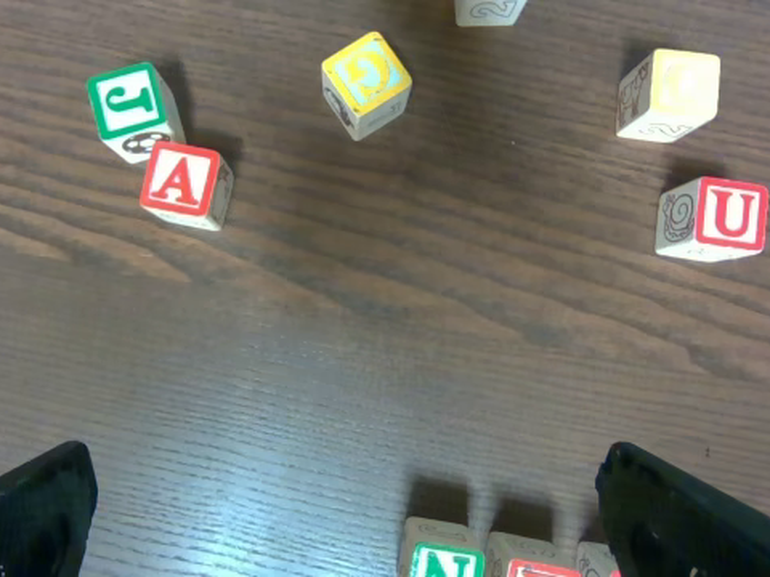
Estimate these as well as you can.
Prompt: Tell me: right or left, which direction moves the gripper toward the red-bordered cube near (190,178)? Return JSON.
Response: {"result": "left"}

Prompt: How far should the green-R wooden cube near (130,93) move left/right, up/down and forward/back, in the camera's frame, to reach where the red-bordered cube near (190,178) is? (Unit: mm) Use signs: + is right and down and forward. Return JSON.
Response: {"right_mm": 27, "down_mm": 38, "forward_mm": -3}

